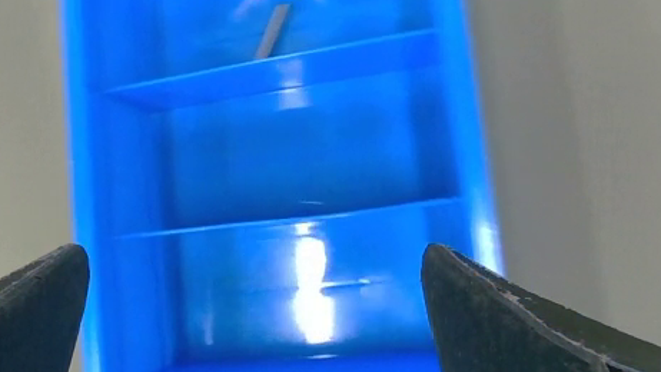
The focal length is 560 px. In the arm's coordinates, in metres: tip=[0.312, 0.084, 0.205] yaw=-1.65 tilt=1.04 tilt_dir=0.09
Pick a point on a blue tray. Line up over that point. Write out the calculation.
Blue tray: pixel (262, 201)
Going straight down, the gripper lands at: (345, 256)
Offset right in the picture ≈ -0.050 m
Offset up in the picture ≈ 0.034 m
Picture right, in the arm's axes = (cos(yaw), sin(yaw)) = (cos(-1.65), sin(-1.65)) = (-0.079, -0.997)
Picture up, in the arm's axes = (-sin(yaw), cos(yaw)) = (0.997, -0.079)
Move = offset right × picture right + offset up × picture up = -0.050 × (-0.079, -0.997) + 0.034 × (0.997, -0.079) = (0.038, 0.047) m
Target = tip + move = (0.312, 0.084) + (0.038, 0.047) = (0.350, 0.131) m
Length of the move = √(0.038² + 0.047²) = 0.060 m
Lined up to begin with (within 0.02 m)? 0.060 ≥ 0.02, so no
